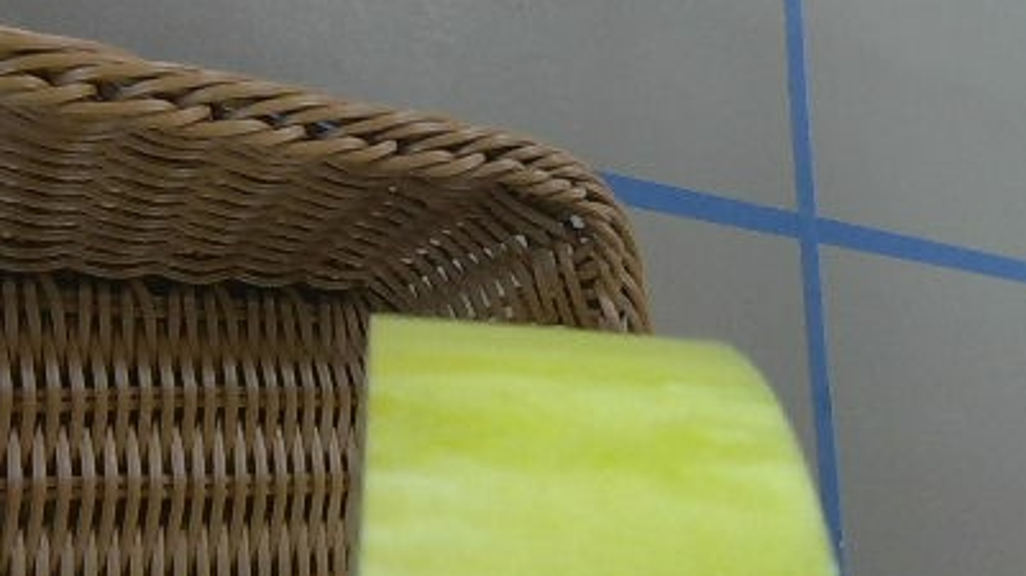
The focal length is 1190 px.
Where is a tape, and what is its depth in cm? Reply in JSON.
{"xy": [599, 546], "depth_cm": 11.7}
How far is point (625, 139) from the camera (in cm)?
40.1
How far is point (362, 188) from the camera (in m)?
0.27
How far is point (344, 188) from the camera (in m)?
0.27
